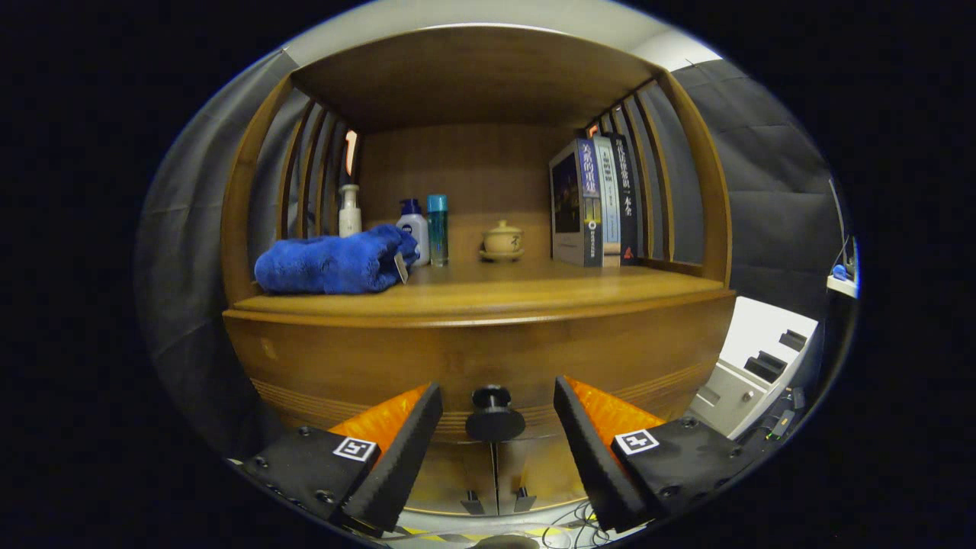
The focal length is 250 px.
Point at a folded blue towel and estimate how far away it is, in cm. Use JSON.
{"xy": [336, 262], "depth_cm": 19.6}
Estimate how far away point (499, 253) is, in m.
0.45
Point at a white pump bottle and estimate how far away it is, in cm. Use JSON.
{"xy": [348, 210], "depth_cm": 41.4}
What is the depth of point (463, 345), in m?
0.16
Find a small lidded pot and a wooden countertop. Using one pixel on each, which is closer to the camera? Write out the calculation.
Small lidded pot: pixel (503, 241), depth ≈ 44.8 cm
Wooden countertop: pixel (534, 293), depth ≈ 20.4 cm
Comparison: 20.4 < 44.8
Closer to the camera: wooden countertop
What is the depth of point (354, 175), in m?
0.47
